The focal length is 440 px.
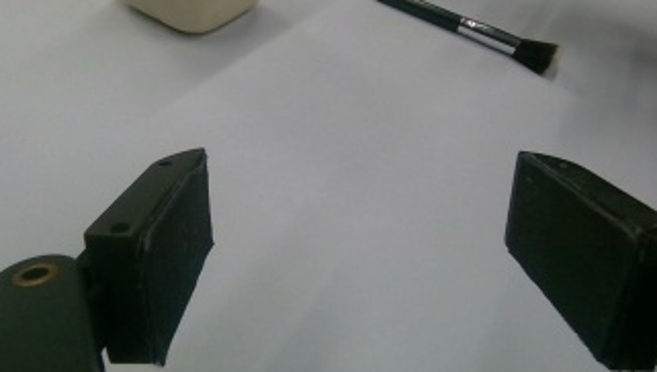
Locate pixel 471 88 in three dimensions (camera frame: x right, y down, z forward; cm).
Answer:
(9.5, -6.5, 29.7)

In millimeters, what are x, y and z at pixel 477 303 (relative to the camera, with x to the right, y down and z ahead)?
(64, 50, 193)

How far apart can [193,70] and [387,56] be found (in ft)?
0.431

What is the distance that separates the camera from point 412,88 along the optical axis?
0.285 metres

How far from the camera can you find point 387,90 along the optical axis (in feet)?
0.916

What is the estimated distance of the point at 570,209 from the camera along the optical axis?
0.084 meters

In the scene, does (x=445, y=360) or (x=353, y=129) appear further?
(x=353, y=129)

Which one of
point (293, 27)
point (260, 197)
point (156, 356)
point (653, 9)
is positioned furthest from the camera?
point (653, 9)

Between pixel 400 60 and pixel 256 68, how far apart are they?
10.1 cm

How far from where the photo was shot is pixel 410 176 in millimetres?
235

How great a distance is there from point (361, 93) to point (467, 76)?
0.276ft

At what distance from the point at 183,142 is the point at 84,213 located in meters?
0.058

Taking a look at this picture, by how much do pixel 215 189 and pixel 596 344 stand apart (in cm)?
16.4

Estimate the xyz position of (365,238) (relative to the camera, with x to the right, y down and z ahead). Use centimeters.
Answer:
(1.7, 2.4, 20.4)

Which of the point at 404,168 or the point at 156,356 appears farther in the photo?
the point at 404,168

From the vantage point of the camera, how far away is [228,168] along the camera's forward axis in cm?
21.5

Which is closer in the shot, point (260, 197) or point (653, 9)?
point (260, 197)

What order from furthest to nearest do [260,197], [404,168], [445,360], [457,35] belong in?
[457,35] > [404,168] > [260,197] > [445,360]

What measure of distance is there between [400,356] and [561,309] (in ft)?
0.313

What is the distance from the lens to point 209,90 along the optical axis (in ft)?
0.817

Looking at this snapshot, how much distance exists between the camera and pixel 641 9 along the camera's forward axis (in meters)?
0.436

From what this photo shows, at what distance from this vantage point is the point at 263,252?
19.0 centimetres

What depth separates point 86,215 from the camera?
0.605 feet
